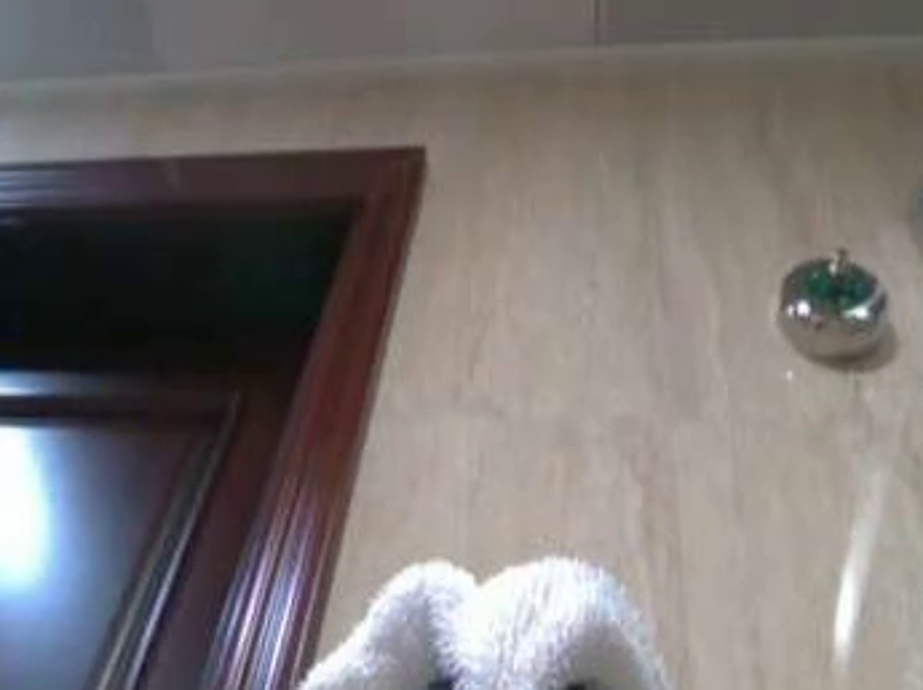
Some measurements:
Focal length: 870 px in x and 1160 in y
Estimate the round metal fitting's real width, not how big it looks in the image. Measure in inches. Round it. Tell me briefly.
Just about 4 inches.
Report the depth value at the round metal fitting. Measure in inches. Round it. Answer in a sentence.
The camera is 29 inches from the round metal fitting.
